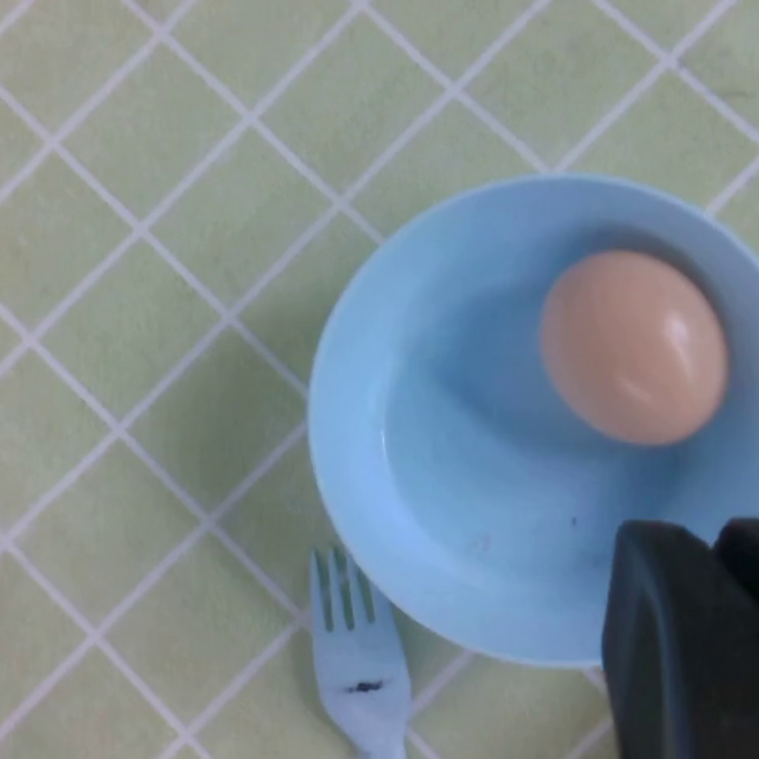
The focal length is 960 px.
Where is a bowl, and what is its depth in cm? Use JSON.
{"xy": [445, 460], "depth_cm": 28.5}
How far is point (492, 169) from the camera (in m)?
0.293
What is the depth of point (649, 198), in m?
0.244
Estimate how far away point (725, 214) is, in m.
0.283
